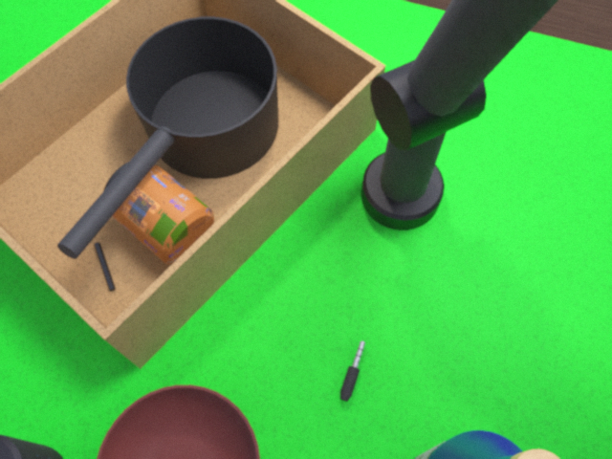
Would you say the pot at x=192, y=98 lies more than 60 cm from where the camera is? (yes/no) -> Yes.
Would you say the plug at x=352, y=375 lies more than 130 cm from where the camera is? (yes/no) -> No.
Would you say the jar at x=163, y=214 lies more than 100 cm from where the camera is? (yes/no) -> No.
